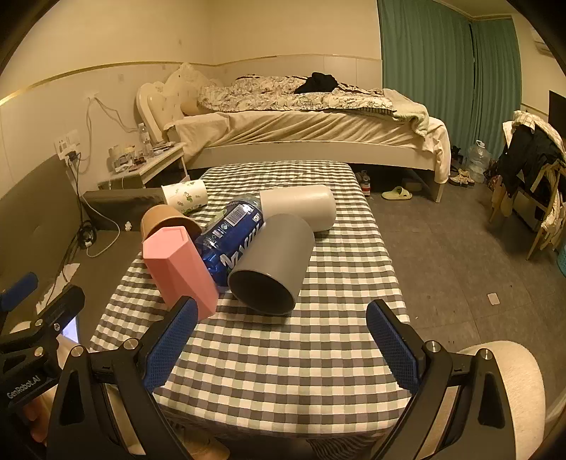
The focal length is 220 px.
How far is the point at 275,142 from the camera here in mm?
1222

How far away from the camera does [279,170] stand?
521mm

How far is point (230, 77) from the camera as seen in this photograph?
2155 millimetres

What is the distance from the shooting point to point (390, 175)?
60.91 inches

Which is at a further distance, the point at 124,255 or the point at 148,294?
the point at 124,255

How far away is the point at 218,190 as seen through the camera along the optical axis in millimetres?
464

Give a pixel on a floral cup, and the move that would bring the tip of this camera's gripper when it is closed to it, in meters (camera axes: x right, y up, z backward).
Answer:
(186,193), offset (-0.176, 0.116, -0.234)

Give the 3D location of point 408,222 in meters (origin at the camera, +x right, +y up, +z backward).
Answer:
(0.760, 0.091, -1.169)

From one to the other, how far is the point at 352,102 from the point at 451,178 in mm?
1316

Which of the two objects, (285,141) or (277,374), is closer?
(277,374)

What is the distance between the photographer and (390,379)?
15.2cm

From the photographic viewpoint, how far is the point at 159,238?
0.614 feet

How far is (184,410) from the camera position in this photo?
138mm

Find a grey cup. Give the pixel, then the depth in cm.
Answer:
[272, 265], 19.3 cm

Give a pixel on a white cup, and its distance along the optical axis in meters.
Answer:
(299, 207), 0.285 meters

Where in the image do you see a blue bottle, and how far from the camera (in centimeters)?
[230, 237], 23.9 centimeters

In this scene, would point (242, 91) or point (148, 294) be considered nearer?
point (148, 294)

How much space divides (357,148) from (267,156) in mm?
550

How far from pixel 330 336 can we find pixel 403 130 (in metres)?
1.35

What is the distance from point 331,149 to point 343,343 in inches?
47.69

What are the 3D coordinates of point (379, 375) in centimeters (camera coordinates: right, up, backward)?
(9.0, -12.8, -15.9)
